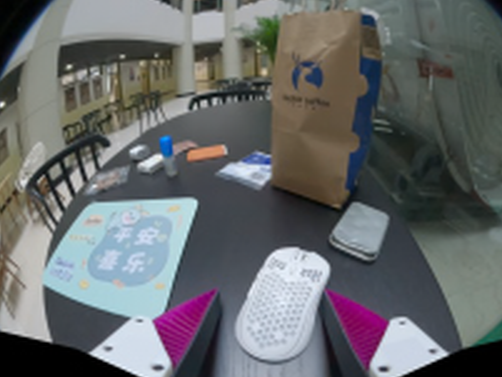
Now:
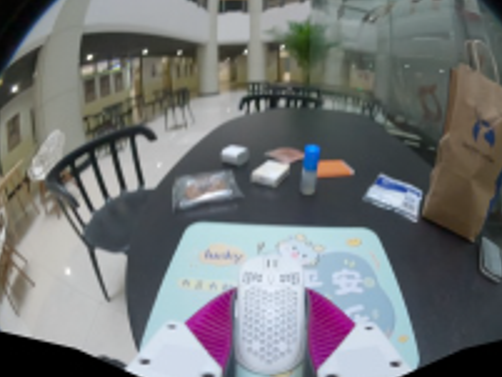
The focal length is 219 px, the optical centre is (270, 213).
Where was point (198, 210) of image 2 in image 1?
[98, 196]
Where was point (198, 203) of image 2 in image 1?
[98, 191]
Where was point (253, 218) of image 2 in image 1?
[122, 197]
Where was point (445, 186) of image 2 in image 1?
[278, 147]
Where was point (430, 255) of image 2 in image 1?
[248, 219]
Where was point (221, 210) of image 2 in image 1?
[111, 194]
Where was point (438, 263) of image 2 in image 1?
[253, 227]
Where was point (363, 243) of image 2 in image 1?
[180, 209]
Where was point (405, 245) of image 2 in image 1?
[223, 210]
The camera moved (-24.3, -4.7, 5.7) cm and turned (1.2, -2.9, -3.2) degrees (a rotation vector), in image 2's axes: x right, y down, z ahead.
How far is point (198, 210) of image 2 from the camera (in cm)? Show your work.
Same point in image 1: (98, 196)
Lens distortion: too large to triangulate
Depth ≈ 32.2 cm
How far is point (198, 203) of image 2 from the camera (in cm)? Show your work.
Same point in image 1: (98, 191)
Lens distortion: too large to triangulate
Depth ≈ 33.1 cm
